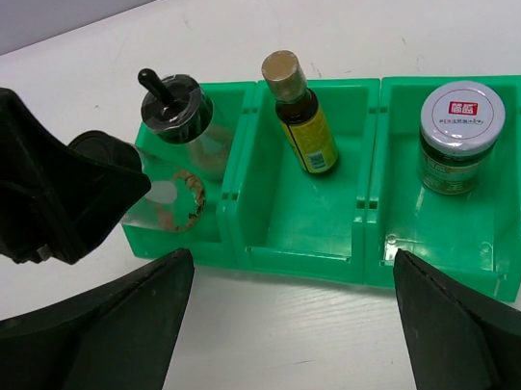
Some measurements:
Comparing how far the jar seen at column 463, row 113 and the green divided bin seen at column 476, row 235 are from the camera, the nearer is the jar.
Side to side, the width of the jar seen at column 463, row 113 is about 5.7 cm.
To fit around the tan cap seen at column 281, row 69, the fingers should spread 2.7 cm.
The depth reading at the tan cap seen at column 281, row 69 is 26.9 cm.
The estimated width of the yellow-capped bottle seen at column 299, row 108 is 3.4 cm.
